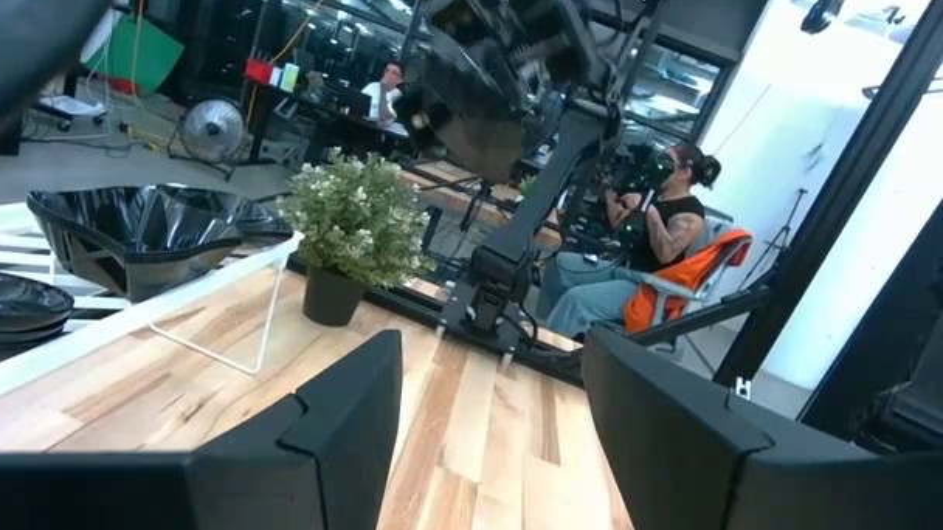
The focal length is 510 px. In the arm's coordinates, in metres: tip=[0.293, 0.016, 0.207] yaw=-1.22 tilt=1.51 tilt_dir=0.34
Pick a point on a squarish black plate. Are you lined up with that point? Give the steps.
Squarish black plate: at (0, 301)
Going straight down, the gripper lands: below the picture
Offset right in the picture ~ -0.189 m
Offset up in the picture ~ 0.099 m
Picture right, in the arm's axes = (cos(yaw), sin(yaw)) = (cos(-1.22), sin(-1.22)) = (0.344, -0.939)
Picture up, in the arm's axes = (-sin(yaw), cos(yaw)) = (0.939, 0.344)
Move = offset right * picture right + offset up * picture up = -0.189 * (0.344, -0.939) + 0.099 * (0.939, 0.344) = (0.028, 0.212) m
Target = tip + move = (0.293, 0.016) + (0.028, 0.212) = (0.321, 0.228) m
Length of the move = sqrt(0.028**2 + 0.212**2) = 0.214 m
Lined up (within 0.02 m)? 0.214 >= 0.02, so no
